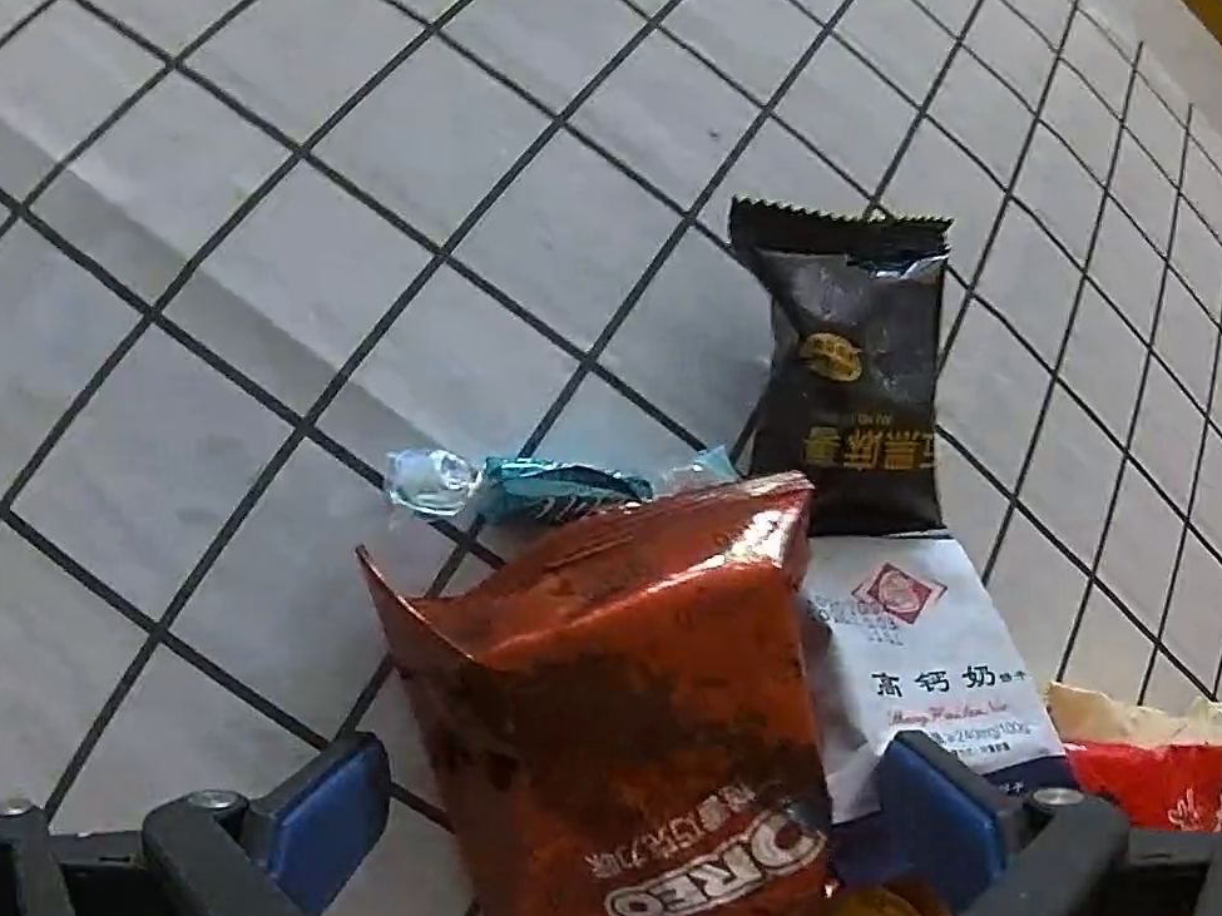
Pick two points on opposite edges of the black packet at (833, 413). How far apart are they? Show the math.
True size ≈ 6.9 cm
Edge pixels: (830, 534), (839, 216)
Apparent size = √((839 − 830)² + (534 − 216)²) = 318 px
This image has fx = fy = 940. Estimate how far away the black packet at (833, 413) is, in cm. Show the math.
Depth = focal length × true size ÷ apparent size = 940 × 6.9 ÷ 318 = 20.4 cm
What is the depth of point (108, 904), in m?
0.079
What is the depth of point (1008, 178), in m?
0.274
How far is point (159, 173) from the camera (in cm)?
16.7
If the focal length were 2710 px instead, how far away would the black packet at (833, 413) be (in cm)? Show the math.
Depth = focal length × true size ÷ apparent size = 2710 × 6.9 ÷ 318 = 58.8 cm
